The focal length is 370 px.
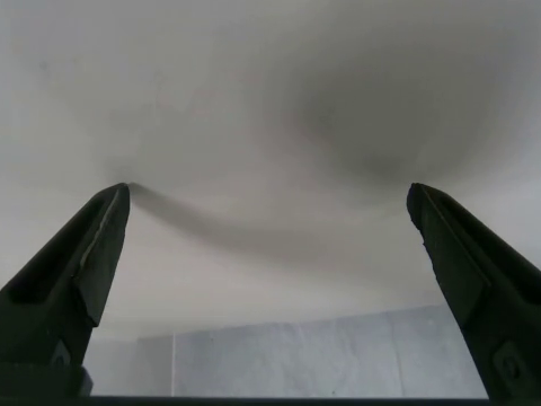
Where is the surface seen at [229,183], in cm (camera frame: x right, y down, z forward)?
(-1.8, -0.8, 16.0)

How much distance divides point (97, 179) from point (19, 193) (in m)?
0.05

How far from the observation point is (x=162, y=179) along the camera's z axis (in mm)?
151

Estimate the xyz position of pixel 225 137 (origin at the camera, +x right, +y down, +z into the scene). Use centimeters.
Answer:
(-1.6, -2.3, 13.1)

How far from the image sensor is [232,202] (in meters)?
0.17

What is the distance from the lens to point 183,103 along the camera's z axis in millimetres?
111

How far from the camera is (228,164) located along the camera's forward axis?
0.15 meters

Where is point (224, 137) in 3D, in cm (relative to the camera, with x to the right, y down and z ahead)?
(-1.7, -2.3, 13.1)

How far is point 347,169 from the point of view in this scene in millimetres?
159

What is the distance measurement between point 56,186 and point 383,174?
0.14m

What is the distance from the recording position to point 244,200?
17.2cm

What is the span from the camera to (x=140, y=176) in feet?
0.47

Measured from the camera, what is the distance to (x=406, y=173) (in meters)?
0.16

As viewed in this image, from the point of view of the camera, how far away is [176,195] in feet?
0.54
